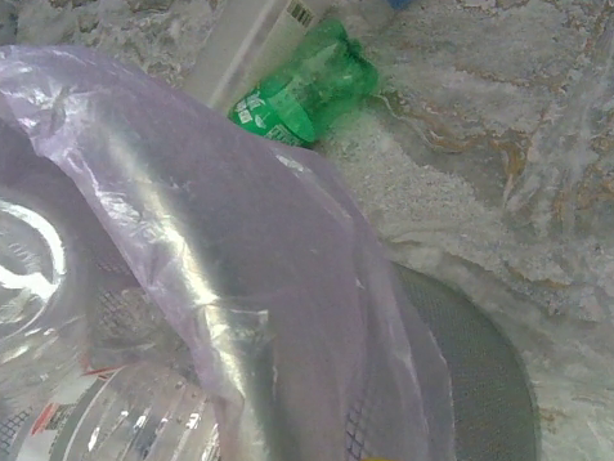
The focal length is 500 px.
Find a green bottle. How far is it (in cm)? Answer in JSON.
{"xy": [326, 79], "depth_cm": 35.4}
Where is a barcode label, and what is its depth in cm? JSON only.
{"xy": [297, 10], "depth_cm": 38.6}
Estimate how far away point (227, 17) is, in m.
0.41
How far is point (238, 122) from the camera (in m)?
0.38
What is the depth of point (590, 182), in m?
0.29
